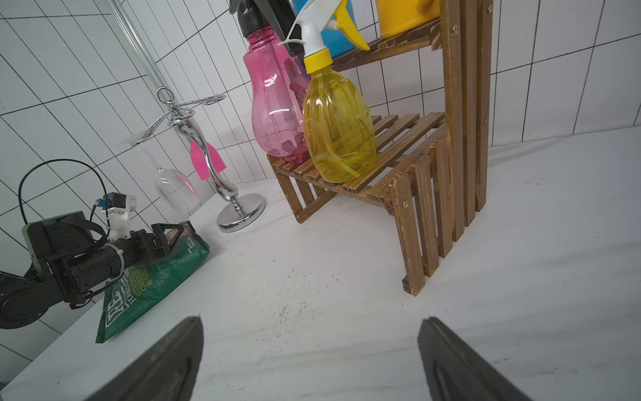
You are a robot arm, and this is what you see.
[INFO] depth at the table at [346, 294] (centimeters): 34
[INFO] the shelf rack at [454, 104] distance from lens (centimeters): 25
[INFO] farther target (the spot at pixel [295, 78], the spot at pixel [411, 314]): spot at pixel [295, 78]
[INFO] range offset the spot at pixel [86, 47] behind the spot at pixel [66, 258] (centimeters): 29
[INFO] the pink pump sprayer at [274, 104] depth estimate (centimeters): 36
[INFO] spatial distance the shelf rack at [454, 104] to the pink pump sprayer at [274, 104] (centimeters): 25
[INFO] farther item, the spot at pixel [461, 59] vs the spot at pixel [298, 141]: spot at pixel [298, 141]
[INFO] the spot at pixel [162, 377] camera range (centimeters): 7
